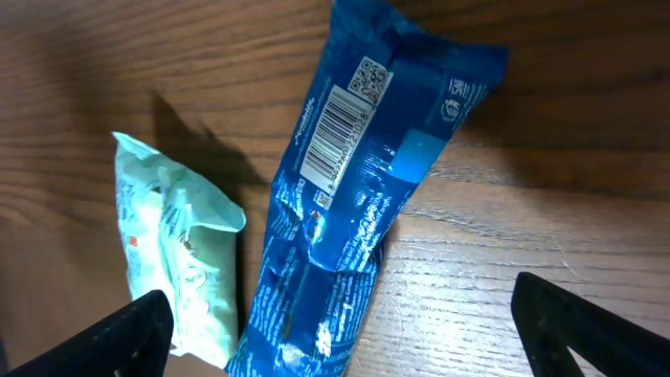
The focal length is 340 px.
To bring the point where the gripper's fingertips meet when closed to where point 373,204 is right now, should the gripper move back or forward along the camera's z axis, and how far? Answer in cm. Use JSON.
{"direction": "forward", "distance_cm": 1.8}

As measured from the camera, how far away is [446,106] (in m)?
0.101

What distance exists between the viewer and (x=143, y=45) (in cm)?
18.5

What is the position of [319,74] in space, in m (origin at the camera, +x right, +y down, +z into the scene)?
(-0.004, -0.038, 0.114)

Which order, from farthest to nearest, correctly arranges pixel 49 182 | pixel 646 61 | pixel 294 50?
1. pixel 49 182
2. pixel 294 50
3. pixel 646 61

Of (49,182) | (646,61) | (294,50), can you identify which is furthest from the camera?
(49,182)

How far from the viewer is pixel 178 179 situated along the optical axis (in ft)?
0.518

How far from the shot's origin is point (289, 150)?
0.415 feet

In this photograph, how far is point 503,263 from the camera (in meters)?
0.128

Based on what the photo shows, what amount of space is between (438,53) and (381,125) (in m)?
0.027

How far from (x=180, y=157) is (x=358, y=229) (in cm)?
12.2

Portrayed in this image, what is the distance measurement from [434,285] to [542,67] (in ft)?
0.294

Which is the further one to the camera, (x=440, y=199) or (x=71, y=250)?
(x=71, y=250)

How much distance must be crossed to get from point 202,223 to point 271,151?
1.79 inches

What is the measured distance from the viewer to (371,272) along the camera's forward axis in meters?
0.132

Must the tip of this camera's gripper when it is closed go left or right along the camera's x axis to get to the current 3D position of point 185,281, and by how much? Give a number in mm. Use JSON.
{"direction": "left", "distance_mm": 67}

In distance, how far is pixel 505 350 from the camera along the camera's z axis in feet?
0.438

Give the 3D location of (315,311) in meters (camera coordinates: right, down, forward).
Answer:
(-0.006, 0.048, 0.132)

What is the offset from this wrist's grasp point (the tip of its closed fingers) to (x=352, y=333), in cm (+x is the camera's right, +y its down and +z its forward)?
(0.8, 2.5, 4.3)

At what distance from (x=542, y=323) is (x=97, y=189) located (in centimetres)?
26.0

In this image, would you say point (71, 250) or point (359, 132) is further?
point (71, 250)

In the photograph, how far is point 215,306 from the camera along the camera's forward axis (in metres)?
0.162

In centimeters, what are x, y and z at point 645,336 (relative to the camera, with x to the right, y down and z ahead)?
(5.9, 2.8, 6.4)

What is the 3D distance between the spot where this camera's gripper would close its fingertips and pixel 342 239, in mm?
30

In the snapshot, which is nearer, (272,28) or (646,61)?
(646,61)

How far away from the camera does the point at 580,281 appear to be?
0.388 feet
